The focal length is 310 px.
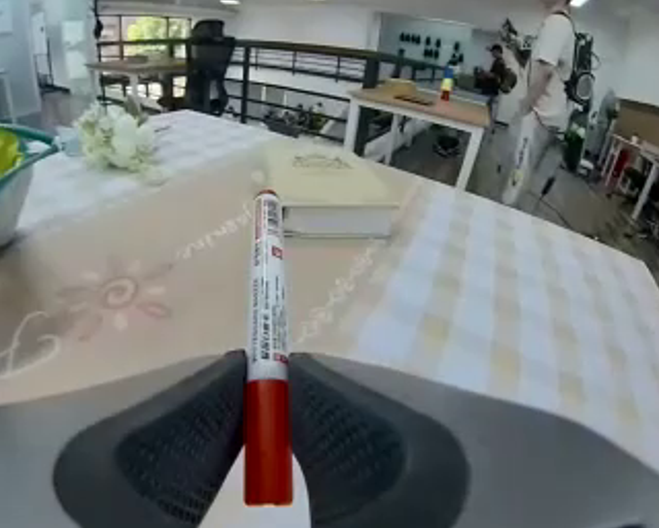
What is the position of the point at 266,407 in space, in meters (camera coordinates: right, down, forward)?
(-0.021, 0.052, 0.109)

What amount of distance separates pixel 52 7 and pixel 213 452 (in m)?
5.953

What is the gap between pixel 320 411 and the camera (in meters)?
0.097

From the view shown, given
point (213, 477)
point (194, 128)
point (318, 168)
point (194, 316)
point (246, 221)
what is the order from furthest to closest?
point (194, 128) > point (318, 168) > point (246, 221) > point (194, 316) > point (213, 477)

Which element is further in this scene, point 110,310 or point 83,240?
point 83,240

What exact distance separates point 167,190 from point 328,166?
250mm

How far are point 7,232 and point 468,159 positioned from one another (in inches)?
73.64

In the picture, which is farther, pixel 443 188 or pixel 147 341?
pixel 443 188

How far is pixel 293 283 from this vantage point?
314mm

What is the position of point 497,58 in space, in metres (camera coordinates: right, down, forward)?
(2.627, -2.854, 3.831)

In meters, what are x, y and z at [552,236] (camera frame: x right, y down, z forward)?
(0.388, -0.033, 0.501)

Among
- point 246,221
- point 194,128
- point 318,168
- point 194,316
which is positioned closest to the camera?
point 194,316

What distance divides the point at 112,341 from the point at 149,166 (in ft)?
1.198

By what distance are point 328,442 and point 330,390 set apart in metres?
0.017

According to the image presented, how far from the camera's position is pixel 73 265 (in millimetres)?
259

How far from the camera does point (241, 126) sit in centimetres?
73.1

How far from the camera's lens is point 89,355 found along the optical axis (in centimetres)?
19.7

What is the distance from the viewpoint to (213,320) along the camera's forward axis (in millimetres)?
257

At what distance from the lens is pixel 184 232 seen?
1.128ft

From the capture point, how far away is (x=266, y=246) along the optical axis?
14.3cm

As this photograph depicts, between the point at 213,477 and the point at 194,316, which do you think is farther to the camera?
the point at 194,316

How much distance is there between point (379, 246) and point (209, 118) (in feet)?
2.179

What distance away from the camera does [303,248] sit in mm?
362
